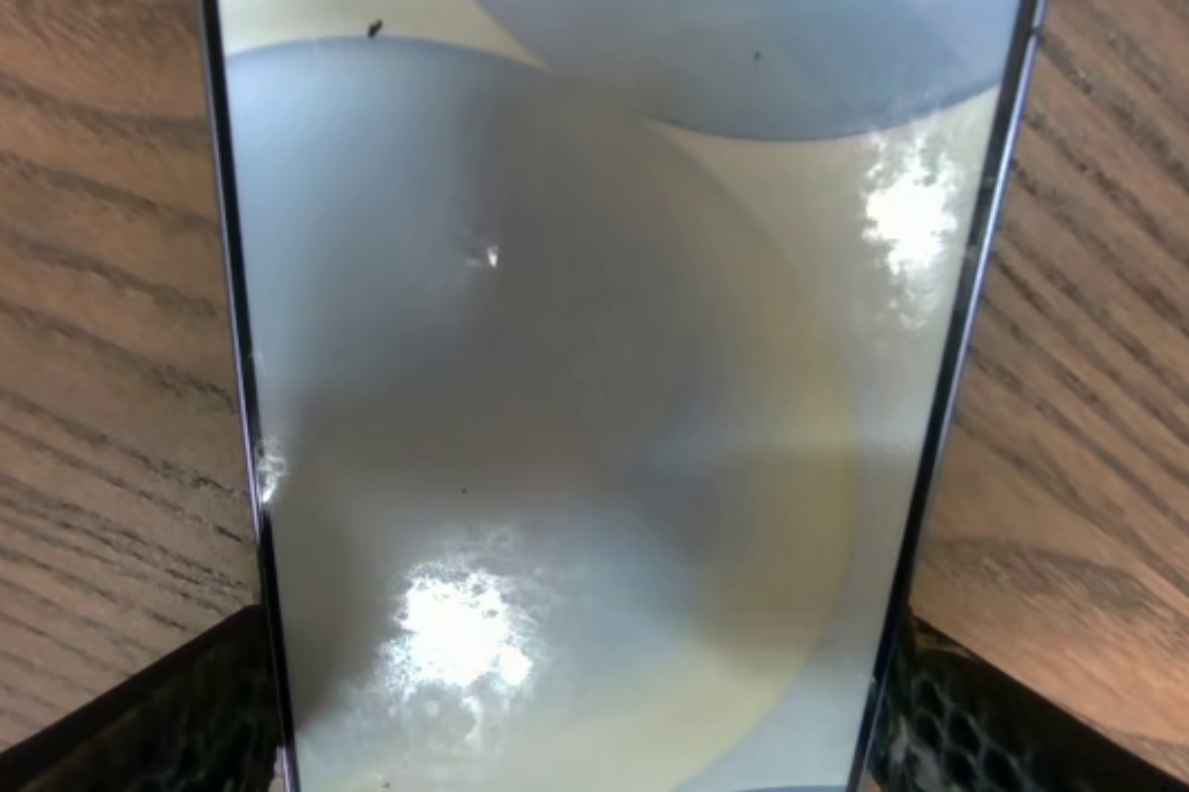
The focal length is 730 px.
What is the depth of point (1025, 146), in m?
0.08
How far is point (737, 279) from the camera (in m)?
0.07
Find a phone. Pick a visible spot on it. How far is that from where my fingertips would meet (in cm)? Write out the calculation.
Where the fingertips would meet: pixel (581, 648), depth ≈ 9.5 cm
Phone: pixel (610, 208), depth ≈ 6.8 cm
Ahead = object depth - fingertip depth = 6.8 - 9.5 = -2.7 cm
Right of the fingertips ≈ 0.3 cm
Down from the fingertips ≈ -5.1 cm
Straight-line distance = √(ahead² + right² + down²) = √((-2.7)² + 0.3² + (-5.1)²) = 5.8 cm
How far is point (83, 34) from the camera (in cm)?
7.6
